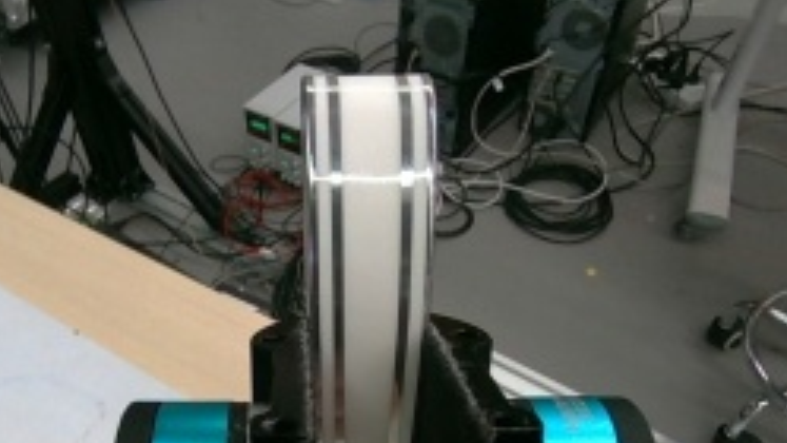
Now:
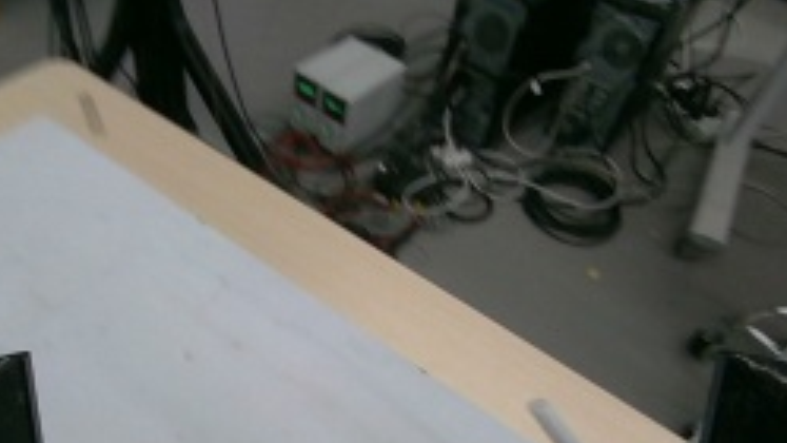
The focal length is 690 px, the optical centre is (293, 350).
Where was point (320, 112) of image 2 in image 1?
[277, 146]
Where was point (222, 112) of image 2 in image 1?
[173, 165]
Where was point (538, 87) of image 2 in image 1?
[501, 83]
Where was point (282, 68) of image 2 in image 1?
[235, 106]
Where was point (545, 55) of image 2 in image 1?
[502, 49]
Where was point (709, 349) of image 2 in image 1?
[729, 338]
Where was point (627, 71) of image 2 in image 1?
[593, 51]
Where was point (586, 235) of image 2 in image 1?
[576, 231]
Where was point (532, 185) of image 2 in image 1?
[511, 186]
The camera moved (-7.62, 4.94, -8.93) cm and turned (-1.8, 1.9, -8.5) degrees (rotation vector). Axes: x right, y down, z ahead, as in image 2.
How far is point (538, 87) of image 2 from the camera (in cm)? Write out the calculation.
In image 1: (501, 83)
Lens distortion: small
Without the rotation = (501, 83) rotated by (1.8, -1.9, 8.5) degrees = (517, 93)
Disparity in x = 517 - 538 = -21 px
Pixels from centre = 517 - 293 = 224 px
Depth = (focal length * move right - pixels from centre * move ahead) / disparity = (690 * (-7.62) - 224 * (-8.93)) / (-21) = (-5257.8 - (-2000.32)) / (-21) = -3257.48 / (-21) = 155.1 cm
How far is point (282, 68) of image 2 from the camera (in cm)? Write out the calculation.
In image 1: (235, 106)
Lens distortion: small
Without the rotation = (235, 106) rotated by (1.8, -1.9, 8.5) degrees = (250, 73)
Disparity in x = 250 - 282 = -32 px
Pixels from centre = 250 - 293 = -43 px
Depth = (focal length * move right - pixels from centre * move ahead) / disparity = (690 * (-7.62) - (-43) * (-8.93)) / (-32) = (-5257.8 - 383.99) / (-32) = -5641.79 / (-32) = 176.3 cm
